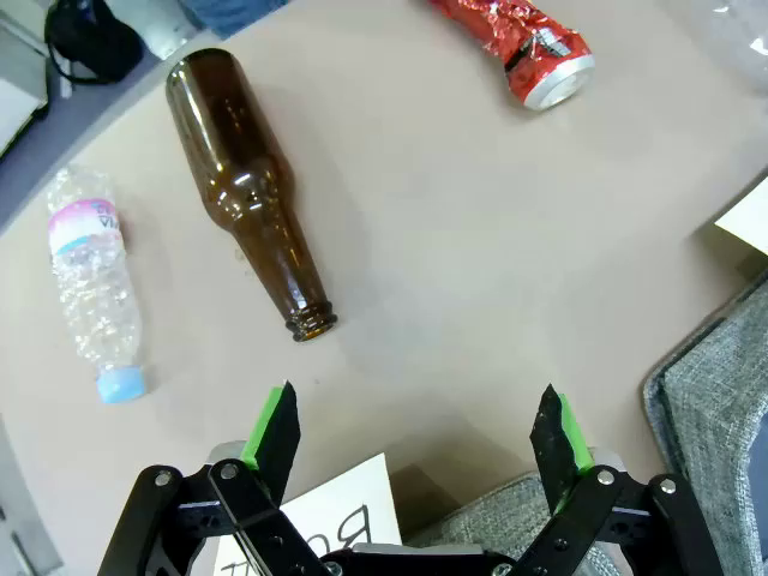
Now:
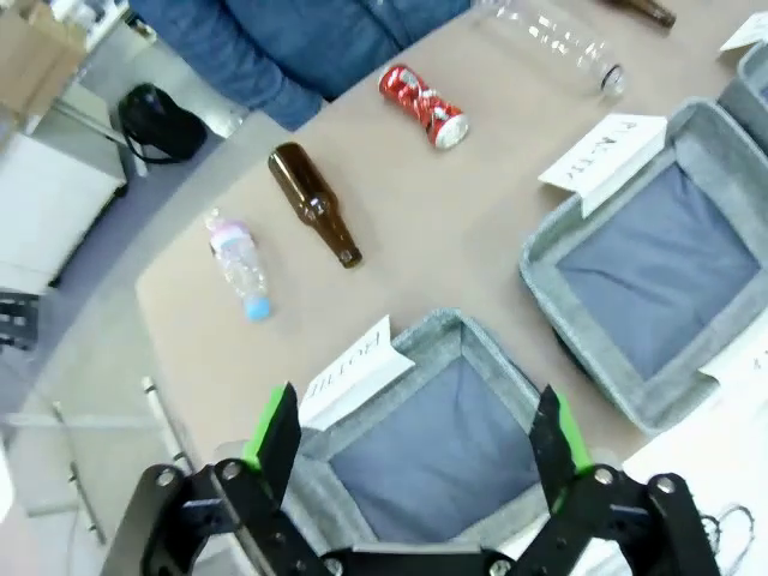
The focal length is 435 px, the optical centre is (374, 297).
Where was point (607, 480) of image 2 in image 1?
on the gripper
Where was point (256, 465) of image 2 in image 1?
on the gripper
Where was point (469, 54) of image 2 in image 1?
out of view
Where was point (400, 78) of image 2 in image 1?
out of view
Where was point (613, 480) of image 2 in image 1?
on the gripper
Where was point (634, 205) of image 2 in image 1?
out of view
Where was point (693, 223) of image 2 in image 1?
out of view
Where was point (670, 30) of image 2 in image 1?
out of view
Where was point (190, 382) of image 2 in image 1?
[59, 467]
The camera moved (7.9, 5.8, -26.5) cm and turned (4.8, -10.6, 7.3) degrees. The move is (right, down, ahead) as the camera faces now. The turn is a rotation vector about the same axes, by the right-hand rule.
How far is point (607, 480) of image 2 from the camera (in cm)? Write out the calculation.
Same point in image 1: it moves with the camera, so can't triangulate
Depth by eye ~ 8.9 cm
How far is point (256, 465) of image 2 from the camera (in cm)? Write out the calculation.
Same point in image 1: it moves with the camera, so can't triangulate
Depth by eye ~ 10.2 cm
